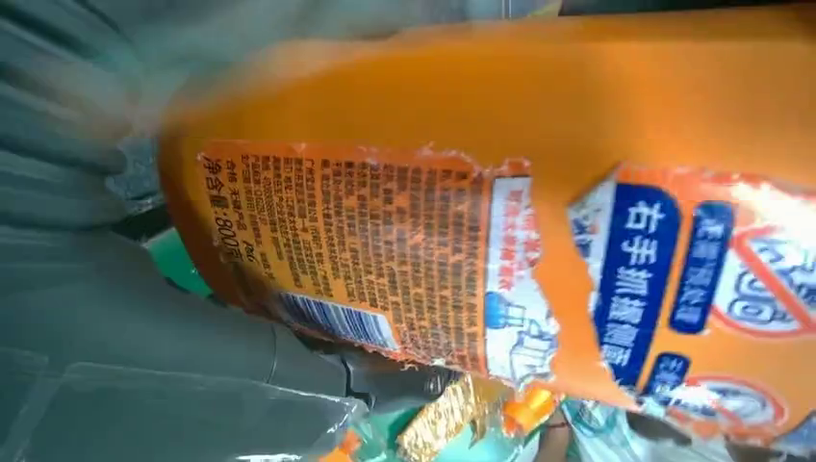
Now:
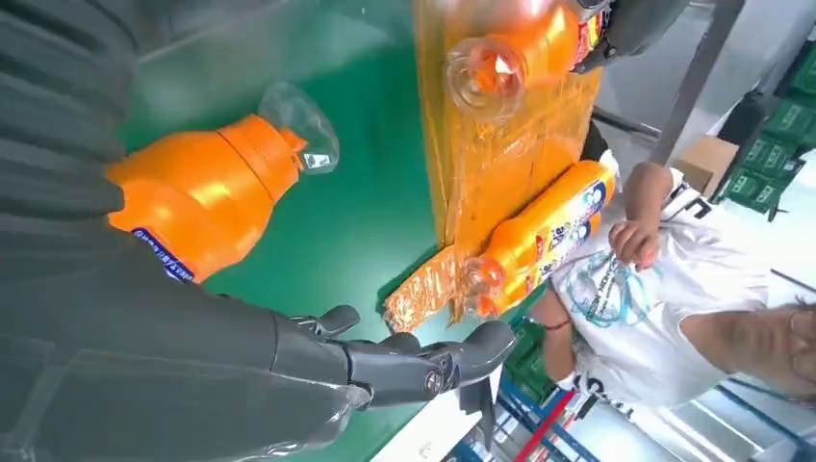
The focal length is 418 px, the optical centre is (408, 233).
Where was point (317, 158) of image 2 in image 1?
hidden
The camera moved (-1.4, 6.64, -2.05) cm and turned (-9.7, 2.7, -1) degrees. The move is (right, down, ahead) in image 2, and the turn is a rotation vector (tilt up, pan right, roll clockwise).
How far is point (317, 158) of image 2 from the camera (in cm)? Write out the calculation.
Match in image 1: hidden, so can't triangulate
Depth by eye ≈ 25.2 cm
